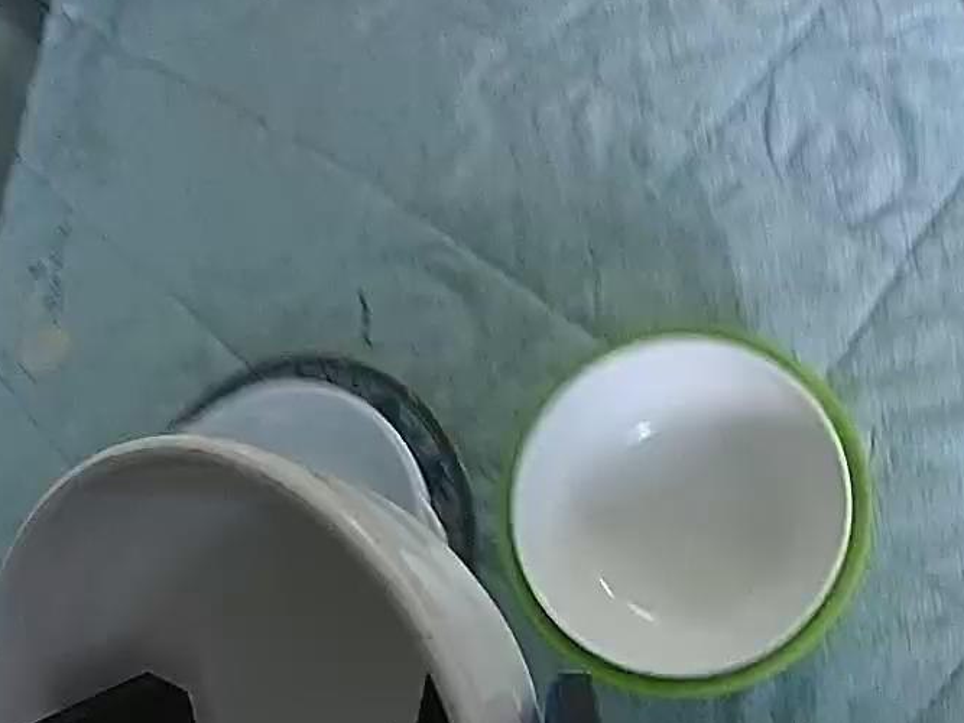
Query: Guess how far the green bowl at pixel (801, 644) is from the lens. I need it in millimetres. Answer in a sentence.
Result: The green bowl at pixel (801, 644) sits 261 millimetres from the camera.
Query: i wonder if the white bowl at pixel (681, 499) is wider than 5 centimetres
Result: yes
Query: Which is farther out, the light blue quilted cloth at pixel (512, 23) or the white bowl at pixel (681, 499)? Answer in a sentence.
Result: In terms of distance to the camera, between the light blue quilted cloth at pixel (512, 23) and the white bowl at pixel (681, 499) the larger belongs to the light blue quilted cloth.
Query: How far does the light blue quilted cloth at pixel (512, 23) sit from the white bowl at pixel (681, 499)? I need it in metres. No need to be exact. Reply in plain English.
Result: Straight-line distance, the white bowl at pixel (681, 499) to the light blue quilted cloth at pixel (512, 23): 0.28 metres.
